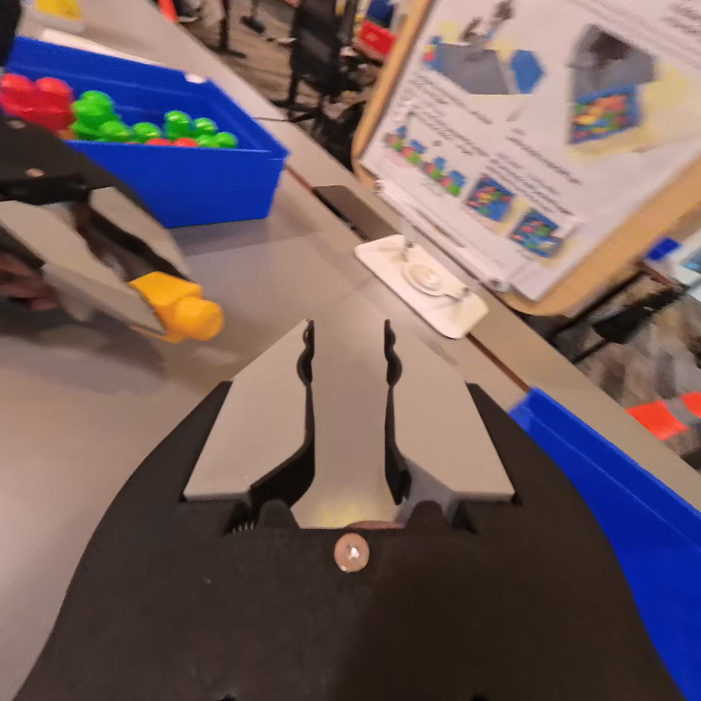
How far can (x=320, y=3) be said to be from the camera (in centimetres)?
210.5

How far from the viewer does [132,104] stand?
40.7 centimetres

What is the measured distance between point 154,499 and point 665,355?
4.18m

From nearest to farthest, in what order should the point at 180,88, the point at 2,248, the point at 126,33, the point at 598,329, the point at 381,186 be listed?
the point at 2,248 < the point at 381,186 < the point at 180,88 < the point at 126,33 < the point at 598,329

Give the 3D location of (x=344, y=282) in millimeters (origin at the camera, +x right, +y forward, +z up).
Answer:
(-9, 439, 101)

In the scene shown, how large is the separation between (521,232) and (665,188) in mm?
111

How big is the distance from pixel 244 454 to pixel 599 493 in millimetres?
376

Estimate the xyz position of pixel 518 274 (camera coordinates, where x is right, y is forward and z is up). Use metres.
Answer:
(0.191, 0.335, 0.087)

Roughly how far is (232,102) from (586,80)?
0.43 metres

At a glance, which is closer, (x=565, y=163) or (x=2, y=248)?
(x=2, y=248)

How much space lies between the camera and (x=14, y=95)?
308mm

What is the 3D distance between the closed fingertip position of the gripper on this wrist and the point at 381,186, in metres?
0.30

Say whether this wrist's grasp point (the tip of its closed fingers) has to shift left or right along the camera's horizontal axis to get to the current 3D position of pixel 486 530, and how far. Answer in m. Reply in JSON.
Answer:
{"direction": "right", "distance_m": 0.026}

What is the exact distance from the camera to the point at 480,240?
1.135 ft

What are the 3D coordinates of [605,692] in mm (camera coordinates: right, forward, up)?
(32, 37, -43)

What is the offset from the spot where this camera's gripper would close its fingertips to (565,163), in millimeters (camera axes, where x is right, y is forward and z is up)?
(210, 134, 168)

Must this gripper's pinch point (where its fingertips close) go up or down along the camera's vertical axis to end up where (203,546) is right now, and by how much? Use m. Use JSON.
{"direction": "down", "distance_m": 0.048}

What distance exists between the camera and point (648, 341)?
2.90 meters

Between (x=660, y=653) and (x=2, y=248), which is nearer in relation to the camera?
(x=2, y=248)

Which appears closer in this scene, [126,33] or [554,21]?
[554,21]

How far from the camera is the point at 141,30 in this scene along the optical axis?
739mm

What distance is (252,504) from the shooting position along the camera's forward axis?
2.47 inches

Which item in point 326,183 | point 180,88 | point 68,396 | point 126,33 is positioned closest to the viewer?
point 68,396

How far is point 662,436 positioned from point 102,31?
93.70 inches

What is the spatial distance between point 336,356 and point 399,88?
1.057ft

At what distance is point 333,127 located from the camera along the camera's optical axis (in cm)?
262.3

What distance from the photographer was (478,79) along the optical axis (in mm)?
302
